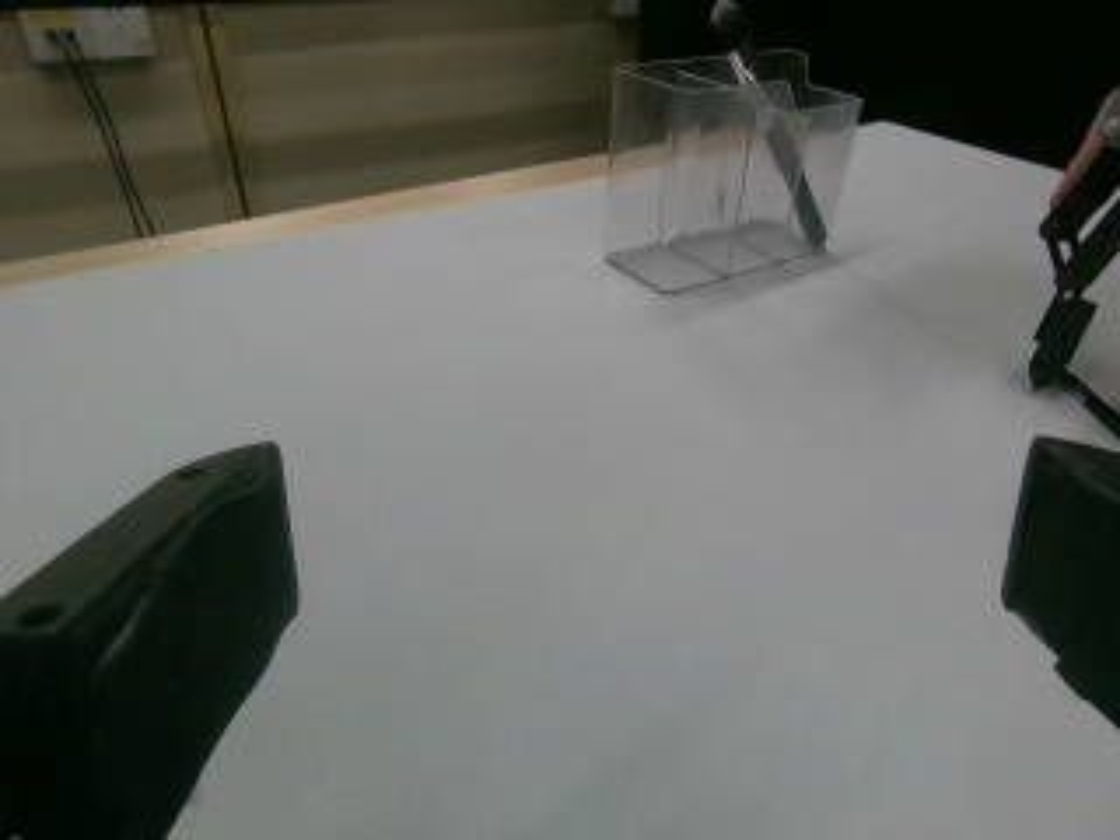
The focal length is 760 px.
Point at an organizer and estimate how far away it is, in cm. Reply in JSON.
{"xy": [729, 148], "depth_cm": 36.0}
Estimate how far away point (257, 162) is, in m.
1.407
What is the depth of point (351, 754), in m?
0.181
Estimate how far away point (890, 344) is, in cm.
35.7
